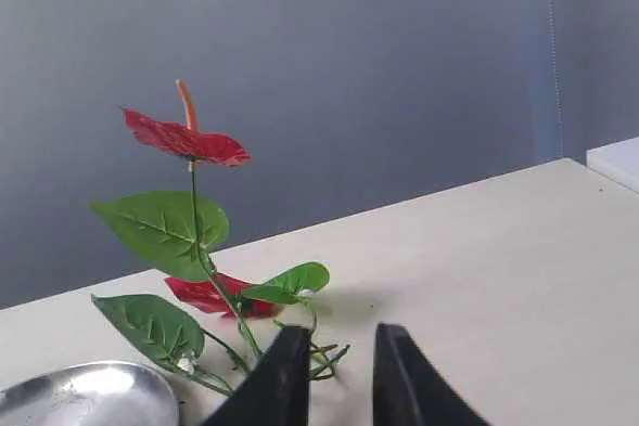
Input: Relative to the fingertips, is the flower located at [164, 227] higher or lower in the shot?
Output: The flower located at [164, 227] is higher in the shot.
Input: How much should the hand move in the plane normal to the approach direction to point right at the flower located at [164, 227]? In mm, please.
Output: Shift 145 mm to the left and 88 mm down.
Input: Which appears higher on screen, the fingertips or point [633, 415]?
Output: In the picture, the fingertips appear higher than point [633, 415].
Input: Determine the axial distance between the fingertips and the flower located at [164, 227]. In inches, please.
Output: 12.3 in or so.
